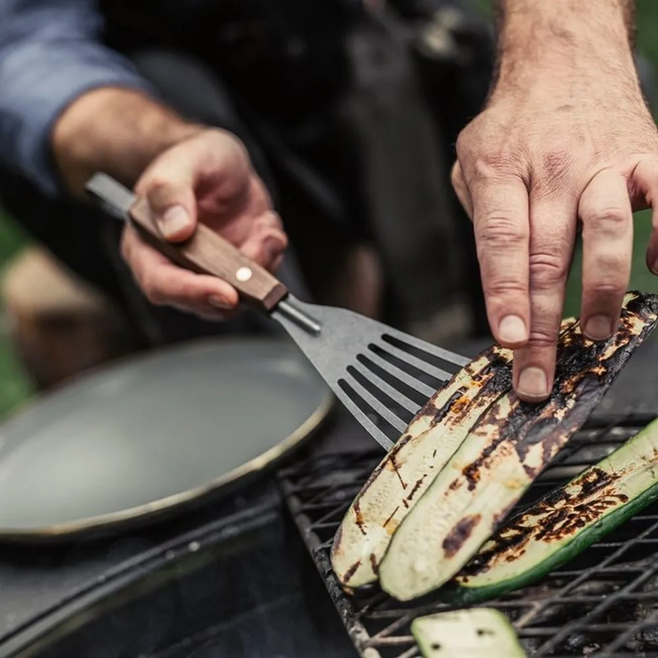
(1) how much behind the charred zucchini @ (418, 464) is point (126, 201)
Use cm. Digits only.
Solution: 18.2
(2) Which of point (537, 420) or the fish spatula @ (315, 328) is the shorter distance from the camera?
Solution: point (537, 420)
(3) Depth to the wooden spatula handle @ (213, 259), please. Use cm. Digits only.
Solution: 75.7
